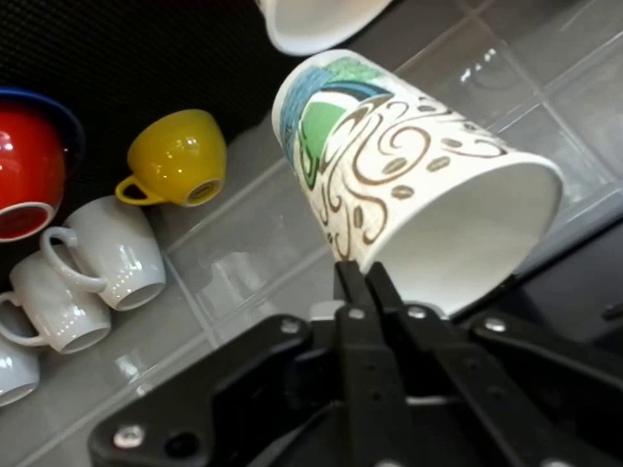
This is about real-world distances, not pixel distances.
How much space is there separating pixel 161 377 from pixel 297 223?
0.237m

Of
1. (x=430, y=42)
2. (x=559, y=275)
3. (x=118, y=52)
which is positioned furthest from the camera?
(x=430, y=42)

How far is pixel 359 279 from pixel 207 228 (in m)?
0.404

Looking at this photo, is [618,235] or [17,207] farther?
[618,235]

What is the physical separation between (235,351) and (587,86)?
468 mm

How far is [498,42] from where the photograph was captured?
1.563 ft

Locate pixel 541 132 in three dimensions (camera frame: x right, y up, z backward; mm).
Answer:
(212, 94, -460)

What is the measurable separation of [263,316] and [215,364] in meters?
0.412

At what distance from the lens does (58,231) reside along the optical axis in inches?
18.07

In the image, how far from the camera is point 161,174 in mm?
431

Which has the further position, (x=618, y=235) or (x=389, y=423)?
(x=618, y=235)

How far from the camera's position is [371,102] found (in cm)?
18.7

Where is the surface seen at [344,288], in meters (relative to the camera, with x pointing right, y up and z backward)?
(0.010, -0.017, -0.151)

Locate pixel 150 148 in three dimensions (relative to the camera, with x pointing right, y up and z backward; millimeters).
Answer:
(-147, 77, -425)

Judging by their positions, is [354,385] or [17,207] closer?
[354,385]

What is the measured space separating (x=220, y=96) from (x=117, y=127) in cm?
10.3

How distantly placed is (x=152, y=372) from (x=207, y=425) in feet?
1.617

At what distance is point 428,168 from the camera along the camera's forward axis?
155 millimetres

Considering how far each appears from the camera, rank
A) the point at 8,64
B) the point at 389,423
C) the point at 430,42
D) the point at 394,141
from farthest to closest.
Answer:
the point at 430,42, the point at 8,64, the point at 394,141, the point at 389,423

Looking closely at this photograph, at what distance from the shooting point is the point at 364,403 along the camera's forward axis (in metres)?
0.087

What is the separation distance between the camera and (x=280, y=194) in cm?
51.8

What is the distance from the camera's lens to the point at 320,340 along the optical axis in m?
0.124

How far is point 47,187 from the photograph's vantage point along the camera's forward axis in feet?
0.974
